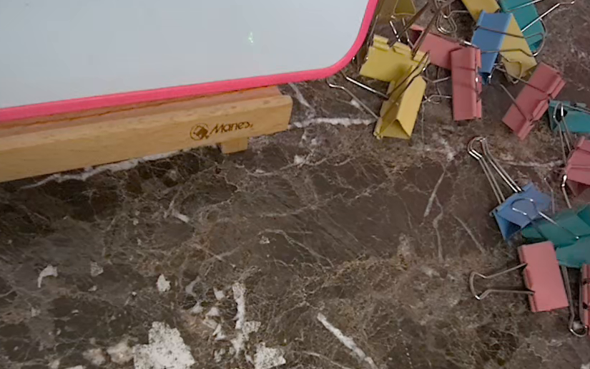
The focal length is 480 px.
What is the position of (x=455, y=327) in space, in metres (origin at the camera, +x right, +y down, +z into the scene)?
(0.117, 0.099, 0.343)

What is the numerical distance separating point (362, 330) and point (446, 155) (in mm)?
163

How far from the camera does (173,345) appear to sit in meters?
0.262

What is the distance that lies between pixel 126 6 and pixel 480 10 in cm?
33.8

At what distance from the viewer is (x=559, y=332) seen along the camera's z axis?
0.383m

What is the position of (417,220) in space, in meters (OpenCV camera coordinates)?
(0.092, 0.028, 0.366)

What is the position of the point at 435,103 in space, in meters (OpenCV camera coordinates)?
(0.116, -0.059, 0.419)

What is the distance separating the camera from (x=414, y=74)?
1.192 feet

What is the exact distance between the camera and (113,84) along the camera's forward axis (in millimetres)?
241

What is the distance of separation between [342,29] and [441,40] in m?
0.158

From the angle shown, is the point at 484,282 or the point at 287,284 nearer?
the point at 287,284

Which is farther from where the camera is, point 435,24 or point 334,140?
point 435,24

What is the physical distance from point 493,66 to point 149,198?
31.2 centimetres

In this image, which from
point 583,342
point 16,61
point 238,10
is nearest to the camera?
point 16,61

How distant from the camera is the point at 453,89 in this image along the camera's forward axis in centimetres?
43.2

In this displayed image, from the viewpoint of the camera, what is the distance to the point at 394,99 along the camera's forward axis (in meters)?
0.376

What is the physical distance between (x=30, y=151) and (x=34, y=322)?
0.085 metres

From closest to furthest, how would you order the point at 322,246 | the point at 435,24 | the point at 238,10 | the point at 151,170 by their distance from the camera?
the point at 238,10 < the point at 151,170 < the point at 322,246 < the point at 435,24

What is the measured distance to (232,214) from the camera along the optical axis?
0.307m

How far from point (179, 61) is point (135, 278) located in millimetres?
112

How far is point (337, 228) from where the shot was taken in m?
0.335

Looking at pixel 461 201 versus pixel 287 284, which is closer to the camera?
pixel 287 284

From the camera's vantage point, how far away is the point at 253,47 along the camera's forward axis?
26.9 centimetres
